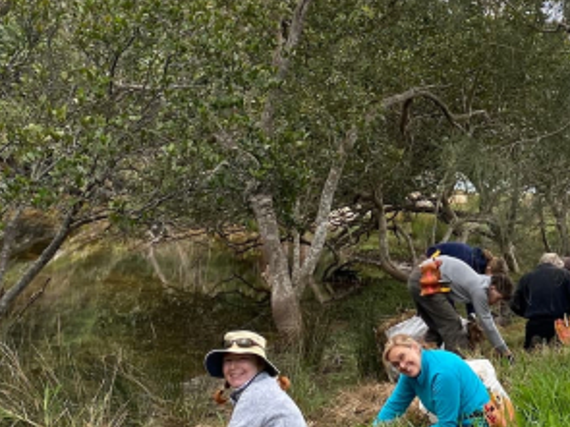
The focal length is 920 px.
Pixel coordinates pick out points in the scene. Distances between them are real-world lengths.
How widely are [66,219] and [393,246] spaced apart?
1178 cm

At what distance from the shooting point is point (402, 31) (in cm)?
1116

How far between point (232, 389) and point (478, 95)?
8476mm

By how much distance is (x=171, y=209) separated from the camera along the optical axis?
33.4ft

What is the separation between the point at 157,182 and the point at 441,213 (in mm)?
7585

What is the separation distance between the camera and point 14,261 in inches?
791

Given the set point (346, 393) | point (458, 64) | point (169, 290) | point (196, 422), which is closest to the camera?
point (196, 422)

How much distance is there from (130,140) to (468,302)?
11.6 feet

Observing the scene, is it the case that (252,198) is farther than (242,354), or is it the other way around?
(252,198)

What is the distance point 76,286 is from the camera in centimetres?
1731

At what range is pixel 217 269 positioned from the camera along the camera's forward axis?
19339mm

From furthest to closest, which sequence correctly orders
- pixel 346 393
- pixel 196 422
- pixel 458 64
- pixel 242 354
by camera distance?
1. pixel 458 64
2. pixel 346 393
3. pixel 196 422
4. pixel 242 354

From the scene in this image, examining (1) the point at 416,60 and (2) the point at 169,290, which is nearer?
(1) the point at 416,60

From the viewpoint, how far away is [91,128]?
291 inches

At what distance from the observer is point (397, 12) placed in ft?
36.7

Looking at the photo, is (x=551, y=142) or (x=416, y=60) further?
(x=416, y=60)

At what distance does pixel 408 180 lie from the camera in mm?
13441

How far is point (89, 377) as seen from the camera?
8.00m

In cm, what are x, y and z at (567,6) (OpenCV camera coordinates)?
(235, -174, 757)

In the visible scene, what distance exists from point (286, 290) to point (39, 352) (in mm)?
3594

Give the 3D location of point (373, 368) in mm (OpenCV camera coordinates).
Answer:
(910, 1588, 9434)

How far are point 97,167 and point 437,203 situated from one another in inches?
300

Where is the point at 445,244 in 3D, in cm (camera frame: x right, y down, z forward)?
(174, 33, 995)
